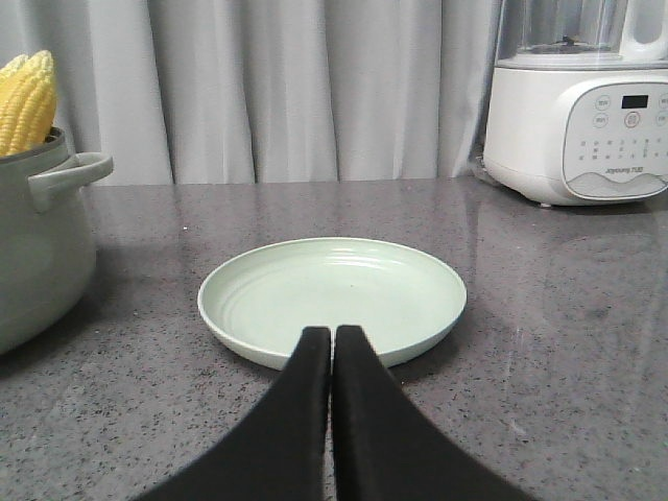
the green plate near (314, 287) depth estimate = 16.9in
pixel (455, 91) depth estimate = 30.0in
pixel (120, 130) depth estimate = 29.6in
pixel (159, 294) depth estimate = 17.3in
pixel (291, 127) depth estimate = 30.3in
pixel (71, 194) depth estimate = 14.2in
